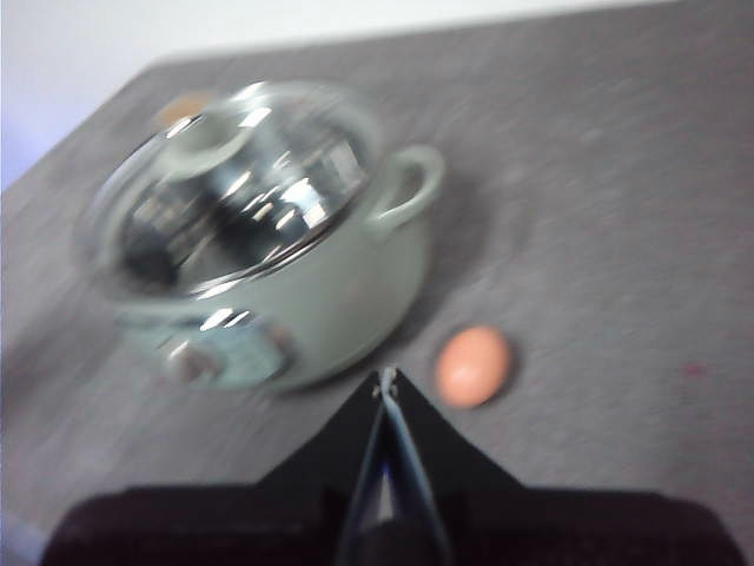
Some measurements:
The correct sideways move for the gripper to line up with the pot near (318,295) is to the left.
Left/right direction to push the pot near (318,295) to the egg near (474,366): right.
